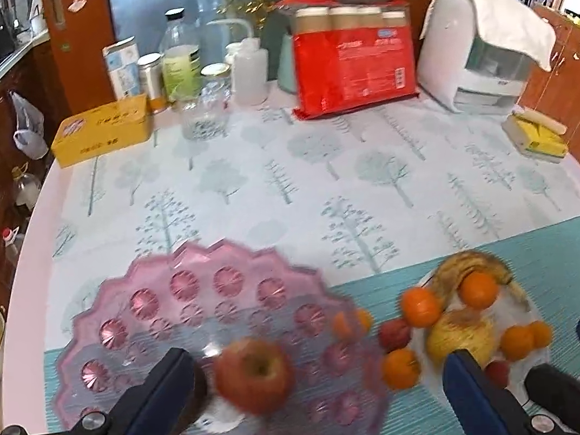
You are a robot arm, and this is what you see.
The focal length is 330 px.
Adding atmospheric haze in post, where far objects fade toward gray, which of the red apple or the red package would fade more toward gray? The red package.
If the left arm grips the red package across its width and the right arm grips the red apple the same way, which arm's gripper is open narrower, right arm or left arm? Right arm.
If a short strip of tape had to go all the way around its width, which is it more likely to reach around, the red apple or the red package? The red apple.
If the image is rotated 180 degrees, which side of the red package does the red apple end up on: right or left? Right.
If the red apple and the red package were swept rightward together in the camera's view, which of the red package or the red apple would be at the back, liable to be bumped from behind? The red apple.
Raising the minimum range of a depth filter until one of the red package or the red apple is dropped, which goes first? The red apple.
